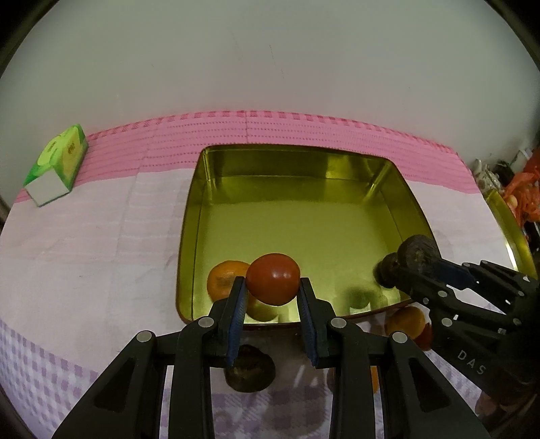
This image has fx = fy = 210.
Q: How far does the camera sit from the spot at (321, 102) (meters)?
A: approx. 0.331 m
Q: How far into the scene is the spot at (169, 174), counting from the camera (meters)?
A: approx. 0.239 m
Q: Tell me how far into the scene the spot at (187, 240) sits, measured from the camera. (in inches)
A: approx. 6.0 in
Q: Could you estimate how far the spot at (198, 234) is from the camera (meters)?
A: approx. 0.198 m
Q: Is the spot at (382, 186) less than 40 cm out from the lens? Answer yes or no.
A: yes
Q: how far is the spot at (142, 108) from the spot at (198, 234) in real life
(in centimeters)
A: approx. 30.2 cm
